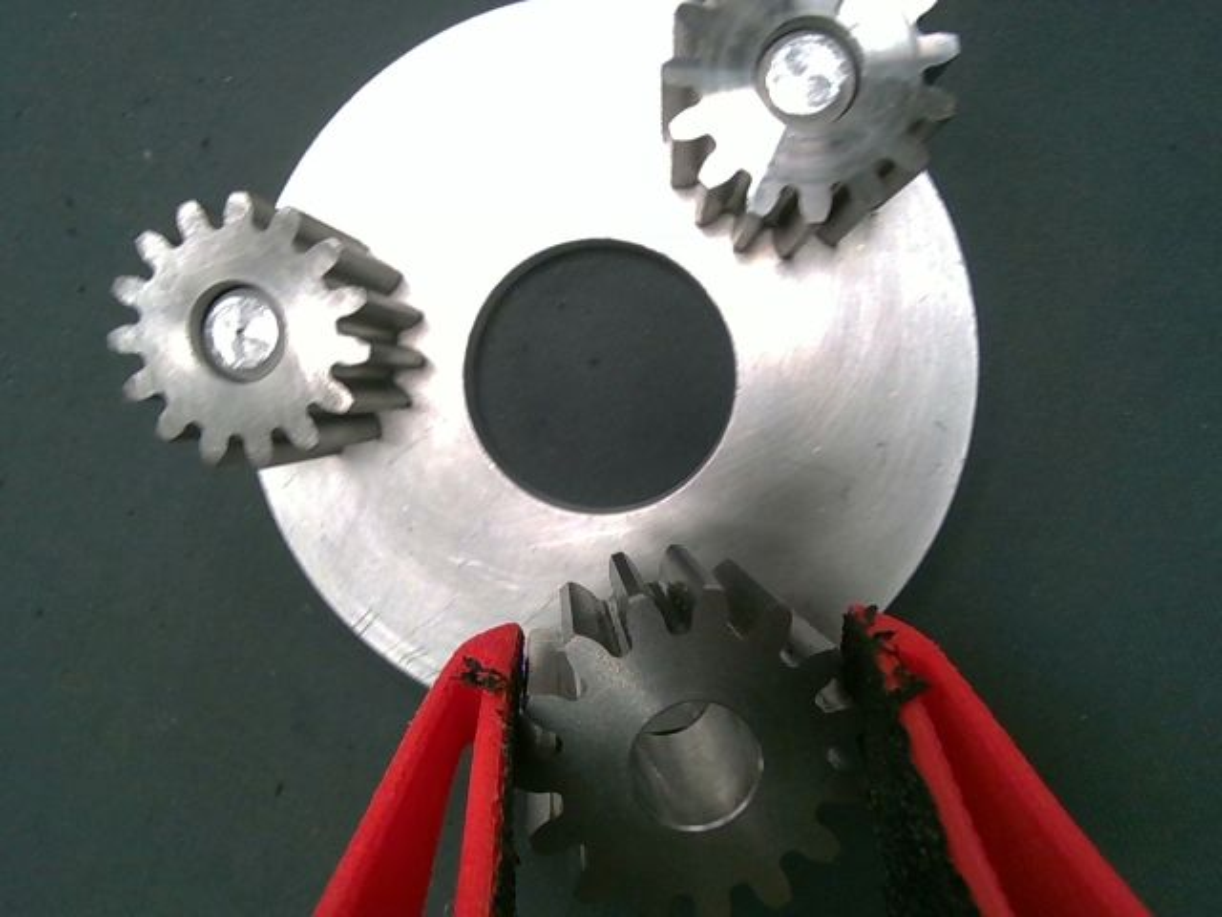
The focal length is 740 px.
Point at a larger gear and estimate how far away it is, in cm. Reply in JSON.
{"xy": [690, 744], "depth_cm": 9.6}
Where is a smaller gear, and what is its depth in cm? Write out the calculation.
Position in the image: (273, 319)
Edges: (203, 455), (324, 223)
Size in the image = sqrt((324 - 203)**2 + (455 - 223)**2) = 262 px
True size ~ 4.1 cm
Depth = focal length * true size / size in the image = 740 * 4.1 / 262 = 11.6 cm
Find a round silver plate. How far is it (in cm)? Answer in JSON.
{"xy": [506, 142], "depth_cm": 13.2}
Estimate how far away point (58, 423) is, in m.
0.147
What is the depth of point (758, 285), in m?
0.133
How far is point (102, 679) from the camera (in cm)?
15.0
